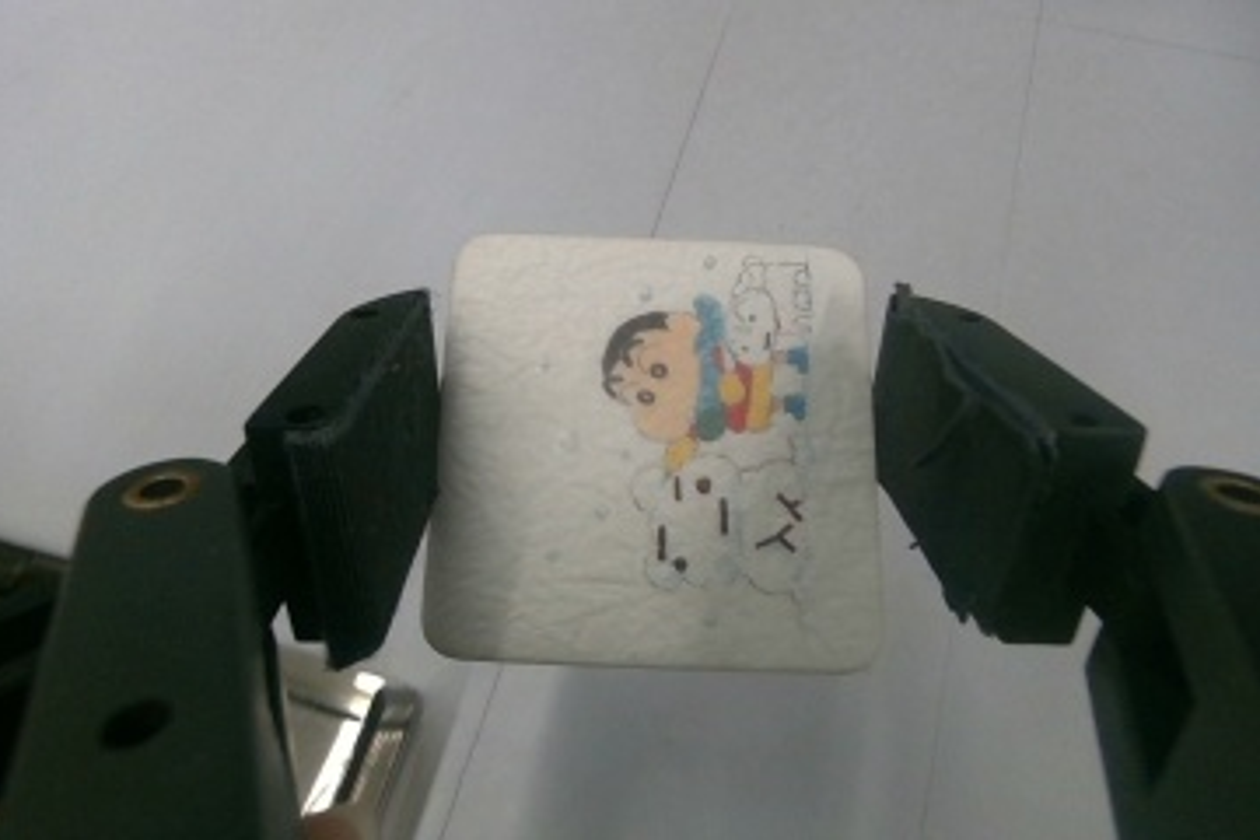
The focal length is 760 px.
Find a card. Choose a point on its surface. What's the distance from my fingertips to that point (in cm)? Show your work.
Where the fingertips would meet: pixel (639, 387), depth ~ 10.8 cm
Card: pixel (652, 523), depth ~ 8.7 cm
Forward = object depth - fingertip depth = 8.7 - 10.8 = -2.1 cm
Right of the fingertips ~ 0.1 cm
Down from the fingertips ~ 1.6 cm
Straight-line distance = sqrt(forward**2 + right**2 + down**2) = sqrt((-2.1)**2 + 0.1**2 + 1.6**2) = 2.6 cm
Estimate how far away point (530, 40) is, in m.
0.236
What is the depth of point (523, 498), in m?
0.088
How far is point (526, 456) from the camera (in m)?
0.089
